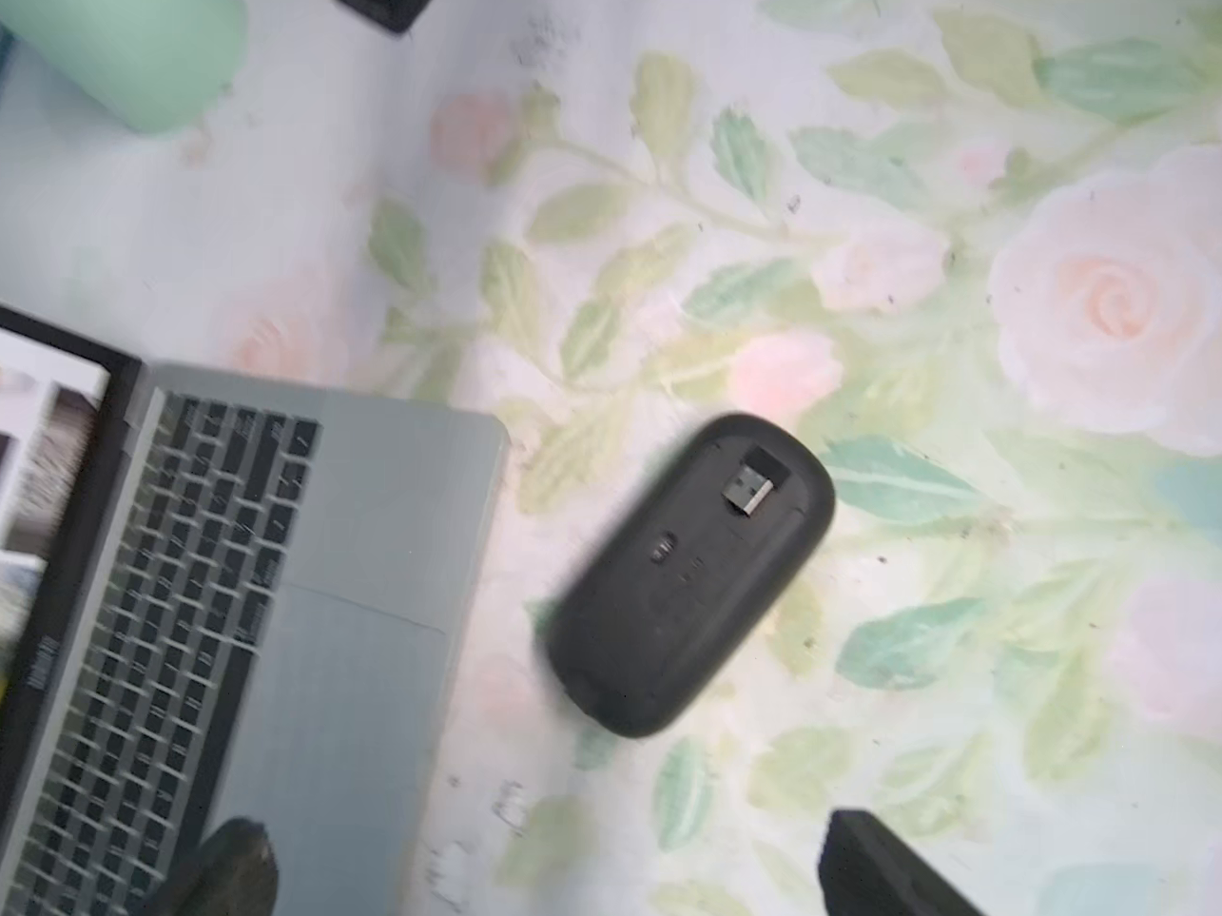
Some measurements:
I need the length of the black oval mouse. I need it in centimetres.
11.1 centimeters.
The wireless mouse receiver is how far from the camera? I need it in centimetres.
21.2 centimeters.
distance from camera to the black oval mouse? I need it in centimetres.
21.3 centimeters.
